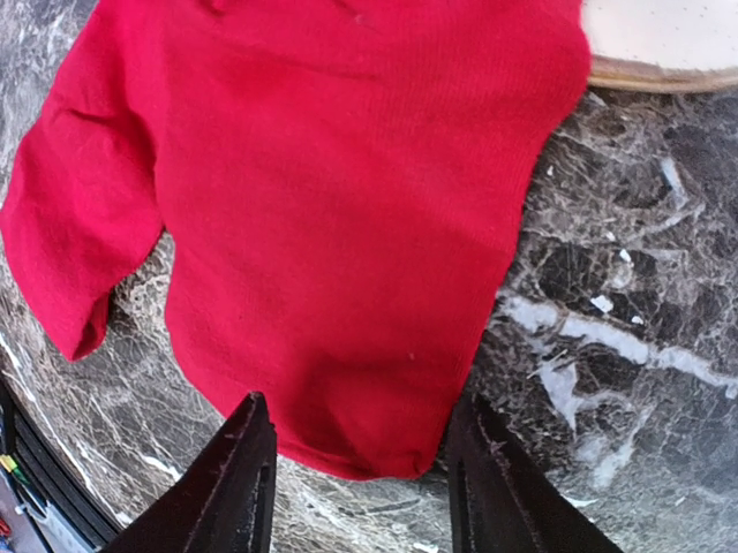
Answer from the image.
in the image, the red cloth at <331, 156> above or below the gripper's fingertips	Above.
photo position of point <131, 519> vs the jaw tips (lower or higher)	Lower.
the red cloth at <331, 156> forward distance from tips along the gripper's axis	26 millimetres.
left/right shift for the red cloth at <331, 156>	7 millimetres to the left.
